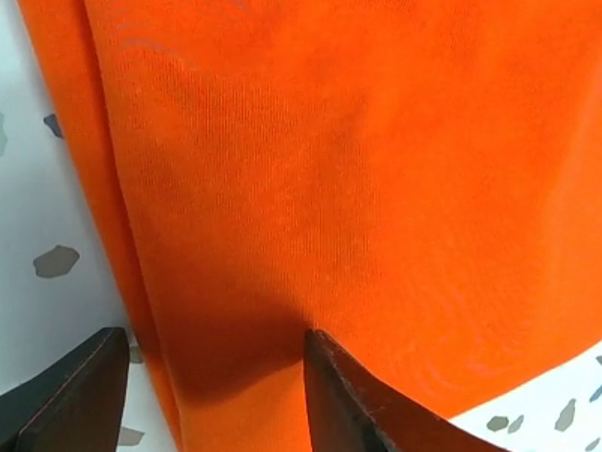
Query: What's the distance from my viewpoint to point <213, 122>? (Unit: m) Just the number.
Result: 0.125
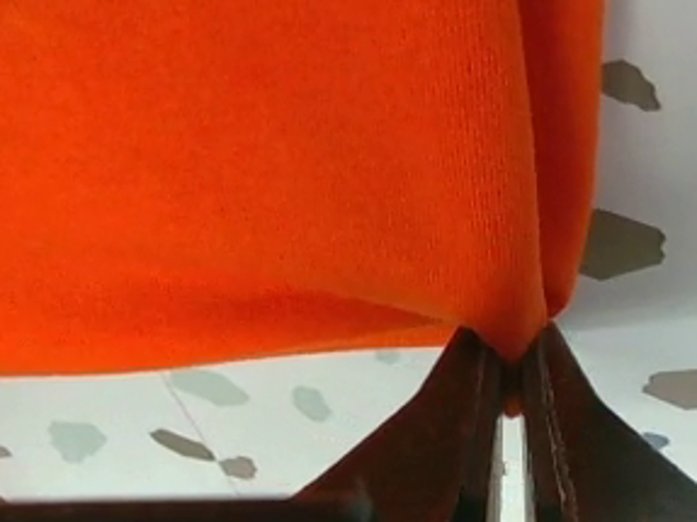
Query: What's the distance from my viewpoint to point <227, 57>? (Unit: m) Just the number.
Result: 0.121
